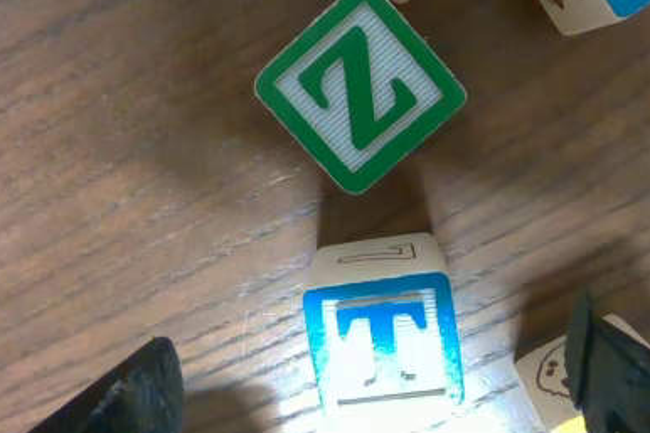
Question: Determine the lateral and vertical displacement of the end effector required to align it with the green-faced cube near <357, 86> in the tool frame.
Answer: 1 millimetre left, 44 millimetres up.

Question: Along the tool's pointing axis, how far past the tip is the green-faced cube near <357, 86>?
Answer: ~28 millimetres.

